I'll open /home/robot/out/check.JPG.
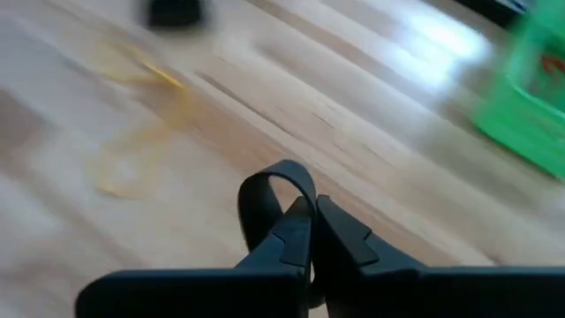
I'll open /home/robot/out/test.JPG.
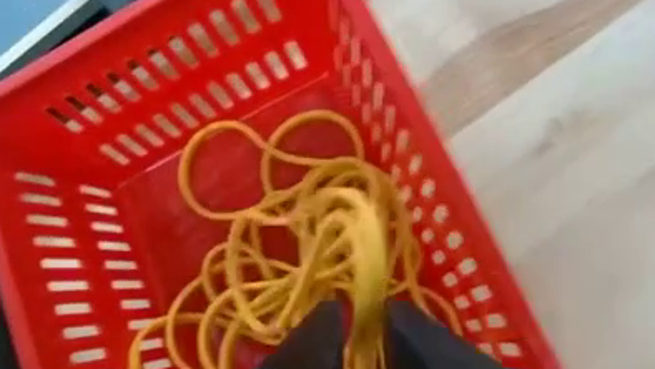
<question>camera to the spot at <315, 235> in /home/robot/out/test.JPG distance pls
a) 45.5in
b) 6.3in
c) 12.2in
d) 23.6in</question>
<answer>b</answer>
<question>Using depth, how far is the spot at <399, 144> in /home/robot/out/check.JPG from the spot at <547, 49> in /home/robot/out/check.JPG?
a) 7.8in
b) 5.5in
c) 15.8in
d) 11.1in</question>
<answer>a</answer>
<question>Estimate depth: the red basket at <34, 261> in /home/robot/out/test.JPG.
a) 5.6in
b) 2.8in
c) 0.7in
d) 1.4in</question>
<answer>a</answer>
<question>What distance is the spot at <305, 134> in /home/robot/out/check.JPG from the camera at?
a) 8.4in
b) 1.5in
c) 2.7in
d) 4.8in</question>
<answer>a</answer>
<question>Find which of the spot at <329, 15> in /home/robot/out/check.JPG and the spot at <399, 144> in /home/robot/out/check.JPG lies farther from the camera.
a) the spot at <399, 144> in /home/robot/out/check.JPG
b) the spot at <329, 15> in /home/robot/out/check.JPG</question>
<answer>b</answer>
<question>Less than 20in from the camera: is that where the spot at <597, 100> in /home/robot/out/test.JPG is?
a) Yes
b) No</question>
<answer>a</answer>
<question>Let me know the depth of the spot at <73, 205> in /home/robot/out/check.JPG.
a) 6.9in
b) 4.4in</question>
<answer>a</answer>
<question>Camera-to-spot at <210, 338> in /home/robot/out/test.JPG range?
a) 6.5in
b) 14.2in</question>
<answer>a</answer>
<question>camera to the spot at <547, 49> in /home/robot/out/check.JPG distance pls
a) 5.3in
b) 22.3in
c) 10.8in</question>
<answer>c</answer>
